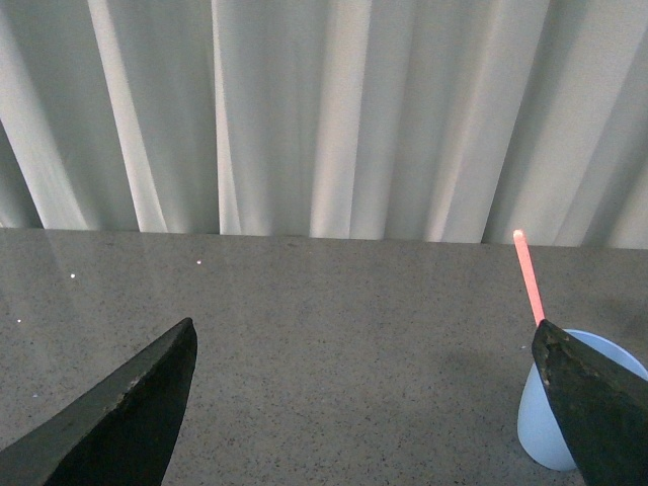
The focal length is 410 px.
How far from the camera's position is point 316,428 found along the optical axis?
37.2 centimetres

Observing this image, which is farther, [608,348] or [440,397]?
[440,397]

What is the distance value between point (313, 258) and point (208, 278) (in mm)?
157

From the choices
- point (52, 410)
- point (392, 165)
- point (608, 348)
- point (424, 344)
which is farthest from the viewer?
point (392, 165)

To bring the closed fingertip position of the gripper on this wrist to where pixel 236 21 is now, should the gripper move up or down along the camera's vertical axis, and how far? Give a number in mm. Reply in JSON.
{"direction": "up", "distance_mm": 294}

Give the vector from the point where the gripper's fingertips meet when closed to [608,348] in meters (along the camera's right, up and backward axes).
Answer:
(0.221, -0.059, -0.222)

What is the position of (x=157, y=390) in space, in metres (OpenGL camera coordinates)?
(-0.032, -0.028, -0.079)

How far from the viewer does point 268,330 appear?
1.573 ft

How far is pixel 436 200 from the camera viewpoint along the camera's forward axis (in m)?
0.644

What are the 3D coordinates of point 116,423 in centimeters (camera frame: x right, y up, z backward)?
(-3.4, -2.9, -6.7)

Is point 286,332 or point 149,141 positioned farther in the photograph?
point 149,141

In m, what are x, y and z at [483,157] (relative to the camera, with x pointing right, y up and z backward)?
(0.229, 0.131, -0.577)

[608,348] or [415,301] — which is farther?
[415,301]

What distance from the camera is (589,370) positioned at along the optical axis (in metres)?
0.079

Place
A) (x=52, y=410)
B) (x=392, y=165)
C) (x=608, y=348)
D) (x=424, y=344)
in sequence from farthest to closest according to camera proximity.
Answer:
(x=392, y=165)
(x=424, y=344)
(x=52, y=410)
(x=608, y=348)

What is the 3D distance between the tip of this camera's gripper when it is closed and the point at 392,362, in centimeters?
36.2

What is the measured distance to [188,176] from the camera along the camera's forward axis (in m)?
0.630

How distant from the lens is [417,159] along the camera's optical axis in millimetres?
616

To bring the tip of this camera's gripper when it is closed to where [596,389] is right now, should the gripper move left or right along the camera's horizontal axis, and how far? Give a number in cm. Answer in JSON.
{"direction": "right", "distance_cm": 4.4}

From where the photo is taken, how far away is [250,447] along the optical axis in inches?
13.97

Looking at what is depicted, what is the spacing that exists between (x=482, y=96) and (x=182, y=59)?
40.1cm

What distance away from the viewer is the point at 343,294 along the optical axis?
0.543 metres

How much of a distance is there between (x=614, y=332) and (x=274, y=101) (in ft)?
1.743

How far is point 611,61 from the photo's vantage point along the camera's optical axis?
0.497m

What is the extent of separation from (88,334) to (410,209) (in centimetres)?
48.9

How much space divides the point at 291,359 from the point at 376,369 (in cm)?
9.3

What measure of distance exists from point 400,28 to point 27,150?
1.798 feet
